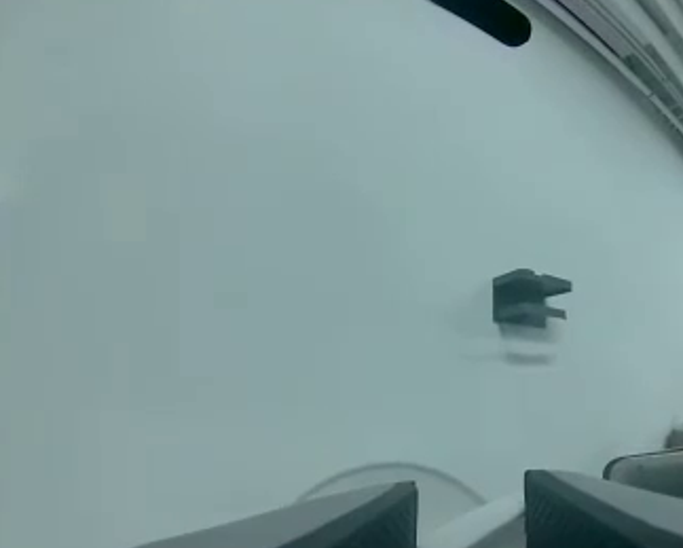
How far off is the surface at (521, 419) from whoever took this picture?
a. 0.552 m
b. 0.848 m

a

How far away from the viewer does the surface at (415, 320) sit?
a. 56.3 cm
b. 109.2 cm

a

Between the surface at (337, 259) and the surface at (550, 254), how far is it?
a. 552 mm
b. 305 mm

a

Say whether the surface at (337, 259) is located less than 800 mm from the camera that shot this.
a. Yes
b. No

a

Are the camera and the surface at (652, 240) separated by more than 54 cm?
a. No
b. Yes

b

